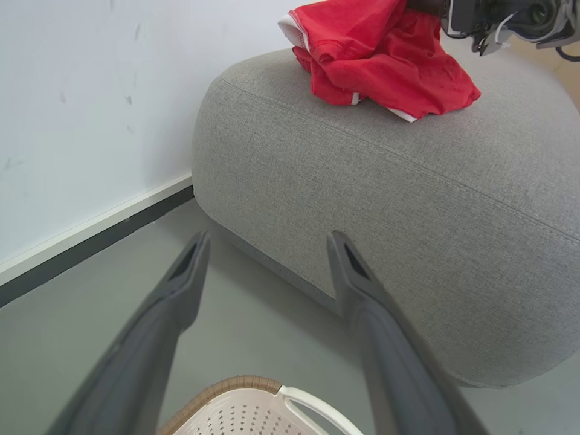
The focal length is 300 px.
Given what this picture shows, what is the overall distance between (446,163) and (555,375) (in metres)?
0.497

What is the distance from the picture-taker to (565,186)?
0.292 metres

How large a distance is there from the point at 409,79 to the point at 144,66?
0.380 meters

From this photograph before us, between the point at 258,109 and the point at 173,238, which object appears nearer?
the point at 258,109

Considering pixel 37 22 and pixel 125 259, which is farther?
pixel 125 259

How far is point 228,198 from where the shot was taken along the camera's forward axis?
0.432 metres

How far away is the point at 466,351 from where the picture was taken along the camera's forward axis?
13.24 inches

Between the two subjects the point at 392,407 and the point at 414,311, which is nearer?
the point at 392,407

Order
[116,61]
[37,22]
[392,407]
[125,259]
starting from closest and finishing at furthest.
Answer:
[392,407]
[37,22]
[116,61]
[125,259]

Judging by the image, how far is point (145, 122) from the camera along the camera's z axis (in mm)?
485

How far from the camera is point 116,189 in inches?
19.48

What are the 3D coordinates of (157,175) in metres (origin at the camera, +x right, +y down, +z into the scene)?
(-0.258, -0.082, 0.557)

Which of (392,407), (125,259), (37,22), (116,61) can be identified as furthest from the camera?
(125,259)

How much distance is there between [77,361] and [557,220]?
0.591 m

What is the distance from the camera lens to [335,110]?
1.133 feet

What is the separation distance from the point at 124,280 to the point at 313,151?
1.286ft

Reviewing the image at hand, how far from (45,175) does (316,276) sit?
1.348ft

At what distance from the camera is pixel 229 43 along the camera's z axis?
0.558m

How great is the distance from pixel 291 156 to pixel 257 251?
0.586ft

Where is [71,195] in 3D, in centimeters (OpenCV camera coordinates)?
(-34.2, -3.5, 43.0)

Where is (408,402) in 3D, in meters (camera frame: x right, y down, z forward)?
(0.029, 0.045, 0.070)

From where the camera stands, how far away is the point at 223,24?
20.75 inches

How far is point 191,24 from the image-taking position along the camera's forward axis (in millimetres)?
473
